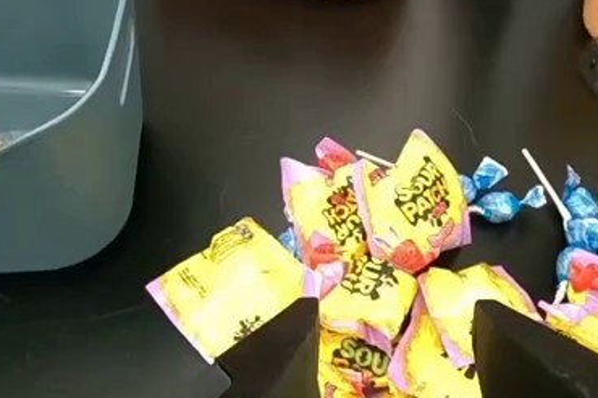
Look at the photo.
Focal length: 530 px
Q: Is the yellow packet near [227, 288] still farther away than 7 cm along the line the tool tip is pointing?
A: Yes
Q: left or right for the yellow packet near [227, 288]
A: Left
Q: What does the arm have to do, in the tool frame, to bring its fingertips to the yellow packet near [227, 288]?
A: Left: 7.6 cm; down: 6.7 cm; forward: 15.7 cm
